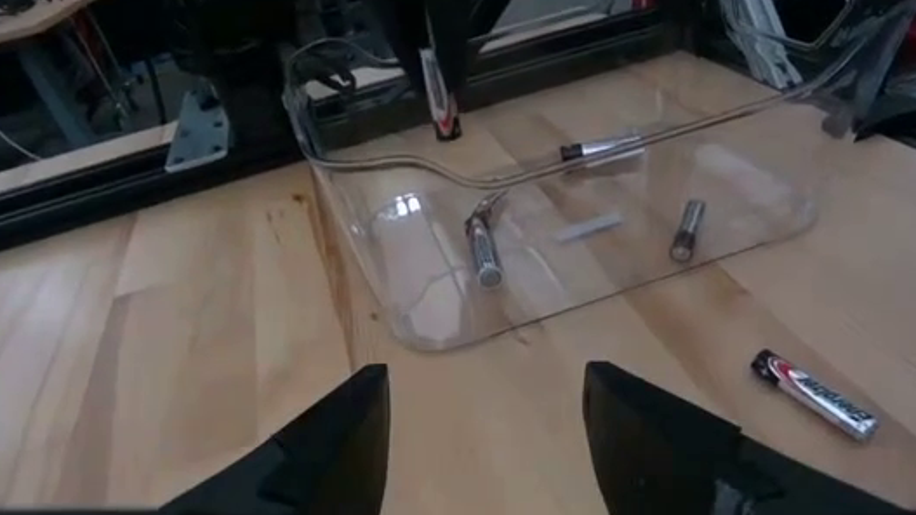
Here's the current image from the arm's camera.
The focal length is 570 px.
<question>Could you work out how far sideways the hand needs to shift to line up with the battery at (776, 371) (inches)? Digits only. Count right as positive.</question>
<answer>4.8</answer>
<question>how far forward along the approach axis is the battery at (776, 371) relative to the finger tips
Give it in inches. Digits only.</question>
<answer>3.7</answer>
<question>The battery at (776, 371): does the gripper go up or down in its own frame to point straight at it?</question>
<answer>down</answer>
